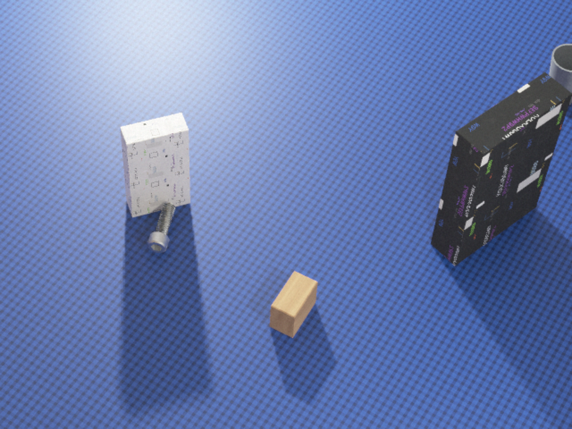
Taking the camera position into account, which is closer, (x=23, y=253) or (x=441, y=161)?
(x=23, y=253)

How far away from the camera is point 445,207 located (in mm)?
1998

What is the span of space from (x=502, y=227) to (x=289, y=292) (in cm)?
38.2

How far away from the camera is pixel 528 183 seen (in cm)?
204.6

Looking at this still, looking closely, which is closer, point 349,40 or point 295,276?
point 295,276

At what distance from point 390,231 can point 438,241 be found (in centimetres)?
8.2

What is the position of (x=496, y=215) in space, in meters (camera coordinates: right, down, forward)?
(0.326, 0.002, 2.043)

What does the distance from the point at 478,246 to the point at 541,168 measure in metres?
0.156

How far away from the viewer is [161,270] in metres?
2.036

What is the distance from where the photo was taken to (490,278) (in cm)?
205.5

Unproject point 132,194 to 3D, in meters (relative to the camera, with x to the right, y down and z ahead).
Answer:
(-0.238, -0.031, 2.048)

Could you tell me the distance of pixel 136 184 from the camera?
80.02 inches

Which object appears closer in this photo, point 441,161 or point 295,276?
point 295,276

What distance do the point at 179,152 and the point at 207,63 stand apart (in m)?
0.342

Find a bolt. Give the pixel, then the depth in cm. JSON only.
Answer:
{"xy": [162, 230], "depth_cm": 205.3}

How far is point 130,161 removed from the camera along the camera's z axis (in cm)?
198.5

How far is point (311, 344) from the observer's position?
196.8 centimetres

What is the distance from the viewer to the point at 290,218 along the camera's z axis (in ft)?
6.915
